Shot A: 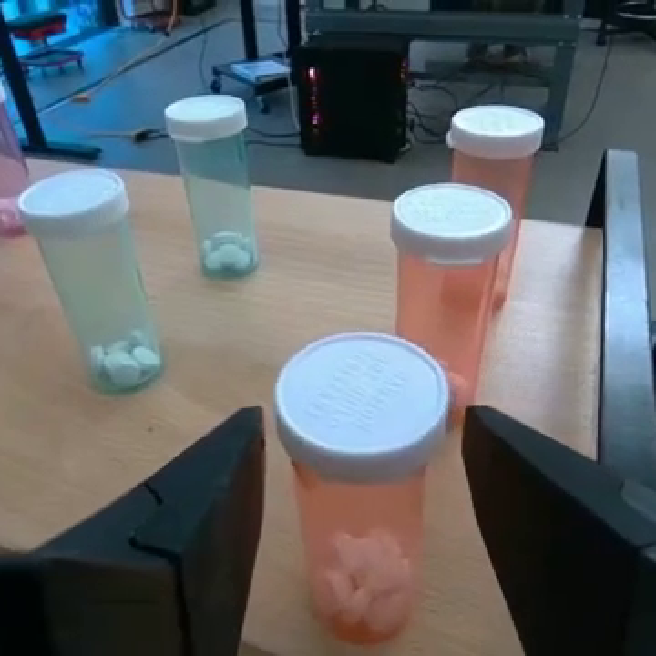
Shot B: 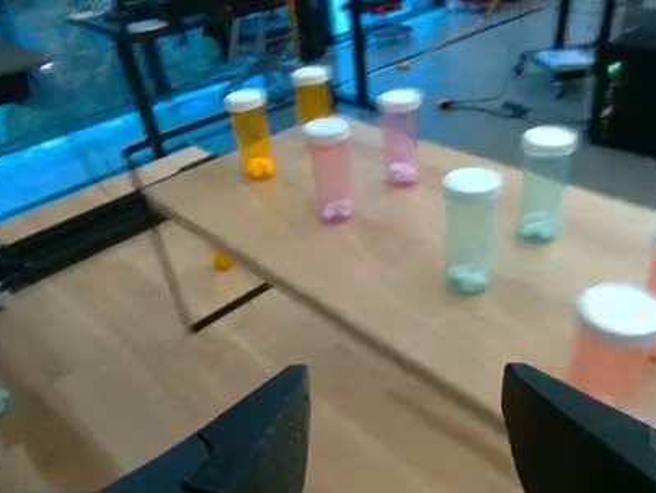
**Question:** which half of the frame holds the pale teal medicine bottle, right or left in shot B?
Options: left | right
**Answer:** right

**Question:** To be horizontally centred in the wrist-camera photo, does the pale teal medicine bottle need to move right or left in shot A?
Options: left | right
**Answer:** right

